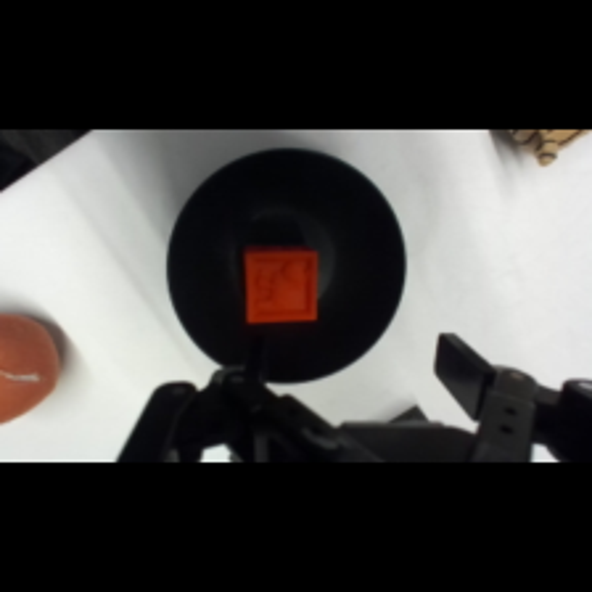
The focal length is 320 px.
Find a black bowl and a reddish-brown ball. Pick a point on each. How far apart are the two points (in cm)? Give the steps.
Black bowl: pixel (212, 225), depth ≈ 25.8 cm
Reddish-brown ball: pixel (27, 368), depth ≈ 24.9 cm
Offset in the image plane ≈ 18.2 cm
Depth offset = 25.8 − 24.9 = 0.9 cm
Total distance = √(offset in the image plane² + depth offset²) = √(18.2² + 0.9²) = 18.2 cm
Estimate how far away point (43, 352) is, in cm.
26.4
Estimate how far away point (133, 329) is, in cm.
30.0
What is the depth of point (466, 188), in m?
0.287
